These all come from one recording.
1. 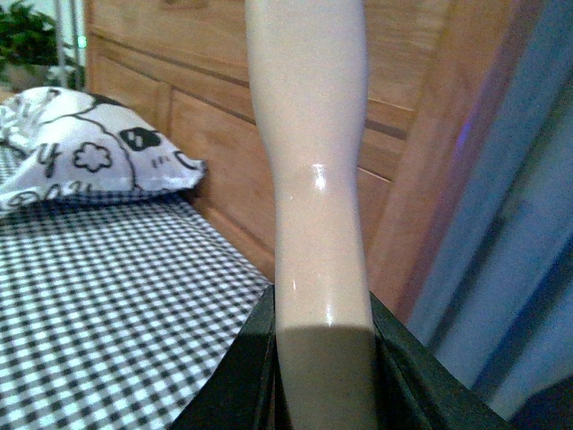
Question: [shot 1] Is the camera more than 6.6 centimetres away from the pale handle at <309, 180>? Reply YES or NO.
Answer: YES

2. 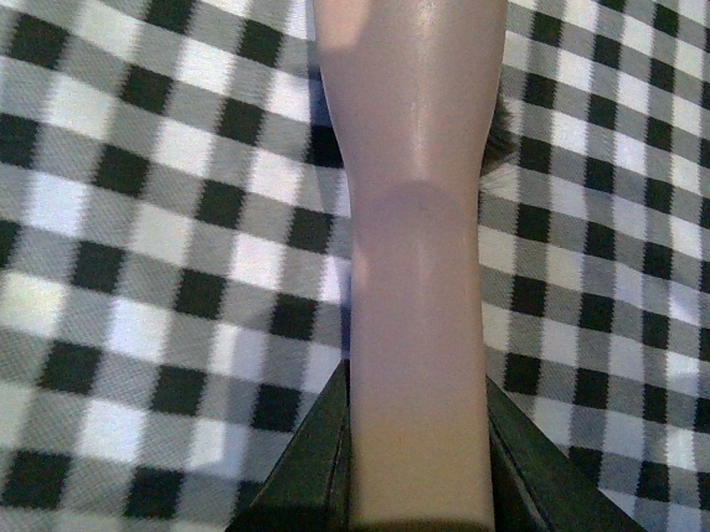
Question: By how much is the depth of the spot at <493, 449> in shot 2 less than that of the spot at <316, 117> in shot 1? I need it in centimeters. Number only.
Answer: 2.4

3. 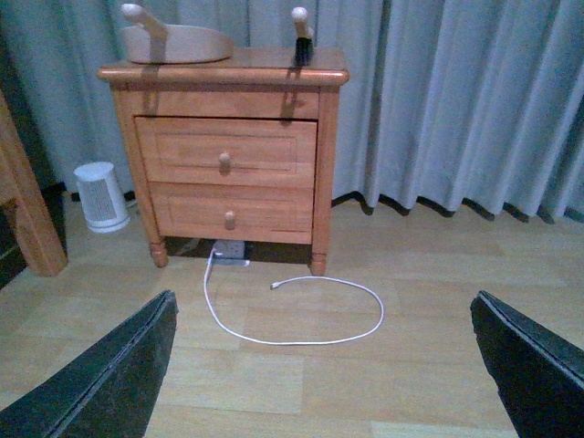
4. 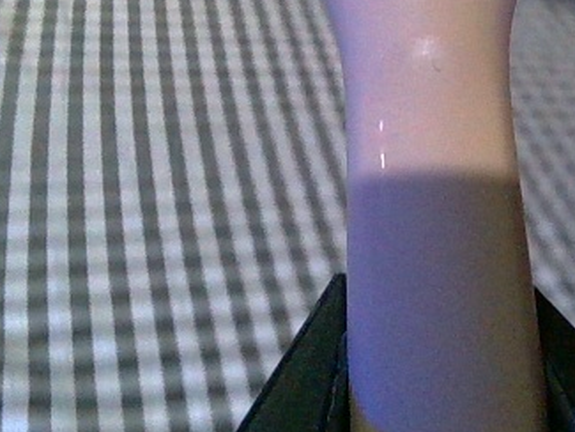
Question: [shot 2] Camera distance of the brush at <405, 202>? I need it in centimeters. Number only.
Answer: 8.8

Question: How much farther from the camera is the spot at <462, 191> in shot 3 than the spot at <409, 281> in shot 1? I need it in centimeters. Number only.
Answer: 60.6

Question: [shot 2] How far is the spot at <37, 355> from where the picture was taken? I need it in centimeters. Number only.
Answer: 9.7

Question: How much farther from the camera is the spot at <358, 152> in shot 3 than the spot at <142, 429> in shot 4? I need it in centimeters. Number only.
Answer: 74.9

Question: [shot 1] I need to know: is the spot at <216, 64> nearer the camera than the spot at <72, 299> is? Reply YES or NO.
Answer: NO

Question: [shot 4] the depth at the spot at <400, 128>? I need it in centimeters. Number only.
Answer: 8.8

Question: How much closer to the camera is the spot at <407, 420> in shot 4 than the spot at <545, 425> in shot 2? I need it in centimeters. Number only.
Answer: 4.8

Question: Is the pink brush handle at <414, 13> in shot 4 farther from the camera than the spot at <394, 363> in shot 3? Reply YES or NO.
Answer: NO

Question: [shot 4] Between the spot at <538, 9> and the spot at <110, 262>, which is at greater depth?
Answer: spot at <538, 9>

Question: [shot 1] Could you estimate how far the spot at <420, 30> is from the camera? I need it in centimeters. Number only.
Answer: 39.8

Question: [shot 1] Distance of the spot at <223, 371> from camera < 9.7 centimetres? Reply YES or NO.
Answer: YES

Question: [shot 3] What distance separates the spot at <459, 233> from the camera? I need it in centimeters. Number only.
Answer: 112.4

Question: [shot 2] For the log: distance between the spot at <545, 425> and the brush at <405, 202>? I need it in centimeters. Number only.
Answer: 7.7

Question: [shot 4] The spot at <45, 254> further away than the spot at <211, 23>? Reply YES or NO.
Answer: NO

